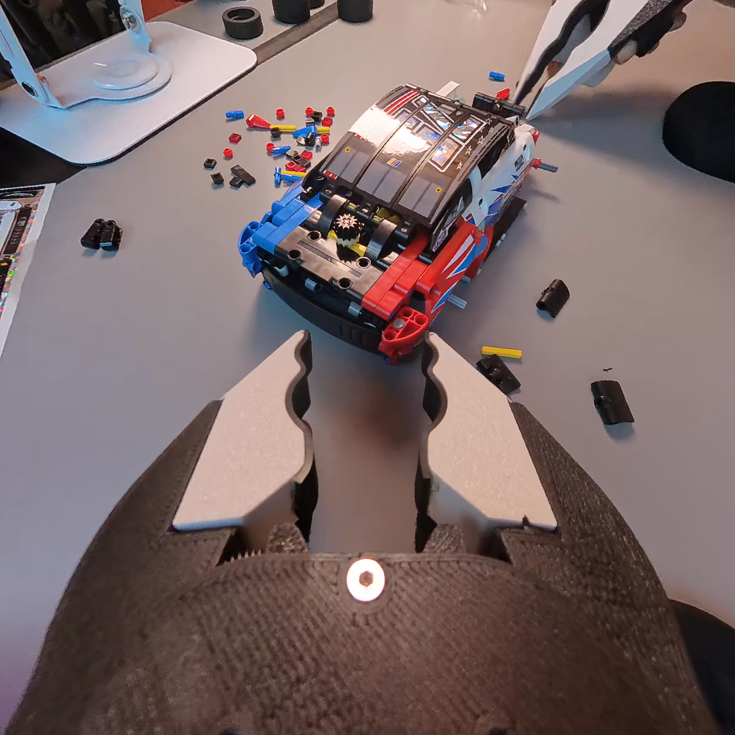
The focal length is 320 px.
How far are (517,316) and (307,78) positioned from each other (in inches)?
13.01

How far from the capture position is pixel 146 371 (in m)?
0.186

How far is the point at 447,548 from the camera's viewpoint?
0.189 feet

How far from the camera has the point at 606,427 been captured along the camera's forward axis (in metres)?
0.175

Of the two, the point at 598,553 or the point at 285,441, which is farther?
the point at 285,441

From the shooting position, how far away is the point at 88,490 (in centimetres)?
15.9

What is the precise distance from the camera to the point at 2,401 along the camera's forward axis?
0.582ft

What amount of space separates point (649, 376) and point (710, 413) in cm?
3.5

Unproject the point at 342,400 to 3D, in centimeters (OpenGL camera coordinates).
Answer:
(-1.4, -1.9, -18.1)

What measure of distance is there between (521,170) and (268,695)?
0.261m

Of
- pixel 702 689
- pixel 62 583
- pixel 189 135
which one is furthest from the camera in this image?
pixel 189 135

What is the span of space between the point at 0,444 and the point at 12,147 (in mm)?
275

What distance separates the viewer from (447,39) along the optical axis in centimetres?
36.1

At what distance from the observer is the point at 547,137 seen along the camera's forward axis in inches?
11.27

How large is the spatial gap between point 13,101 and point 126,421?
0.360 meters

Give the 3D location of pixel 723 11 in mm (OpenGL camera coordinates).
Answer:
(455, 455, -398)

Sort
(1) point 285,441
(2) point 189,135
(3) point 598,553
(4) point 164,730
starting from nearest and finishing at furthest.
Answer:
(4) point 164,730
(3) point 598,553
(1) point 285,441
(2) point 189,135

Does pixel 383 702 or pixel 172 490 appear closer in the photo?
pixel 383 702

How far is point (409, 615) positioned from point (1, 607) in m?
0.201

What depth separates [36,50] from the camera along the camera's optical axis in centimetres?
126.0

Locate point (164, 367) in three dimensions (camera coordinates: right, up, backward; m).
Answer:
(-0.120, 0.000, -0.188)

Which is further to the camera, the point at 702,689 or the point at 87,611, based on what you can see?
the point at 702,689

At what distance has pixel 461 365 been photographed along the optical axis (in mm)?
109
